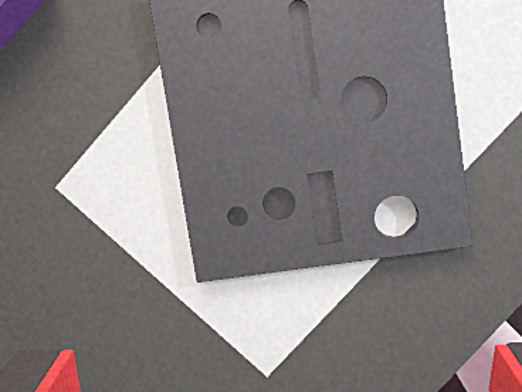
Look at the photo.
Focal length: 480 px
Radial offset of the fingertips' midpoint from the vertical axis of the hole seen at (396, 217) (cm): 6.5
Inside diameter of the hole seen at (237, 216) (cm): 1.4
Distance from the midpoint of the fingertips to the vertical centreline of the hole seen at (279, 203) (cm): 1.6
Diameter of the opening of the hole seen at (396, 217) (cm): 3.0
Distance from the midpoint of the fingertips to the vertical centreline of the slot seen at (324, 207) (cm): 1.5
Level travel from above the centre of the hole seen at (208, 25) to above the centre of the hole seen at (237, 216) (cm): 13.0
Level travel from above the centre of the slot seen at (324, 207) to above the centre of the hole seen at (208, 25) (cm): 14.5
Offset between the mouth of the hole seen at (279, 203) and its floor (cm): 0.7
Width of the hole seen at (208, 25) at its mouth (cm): 1.7
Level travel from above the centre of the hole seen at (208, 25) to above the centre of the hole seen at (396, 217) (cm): 18.0
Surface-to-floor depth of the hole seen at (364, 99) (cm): 0.4
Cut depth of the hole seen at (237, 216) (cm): 0.6
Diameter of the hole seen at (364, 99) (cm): 3.1
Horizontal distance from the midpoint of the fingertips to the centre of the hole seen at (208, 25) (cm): 13.4
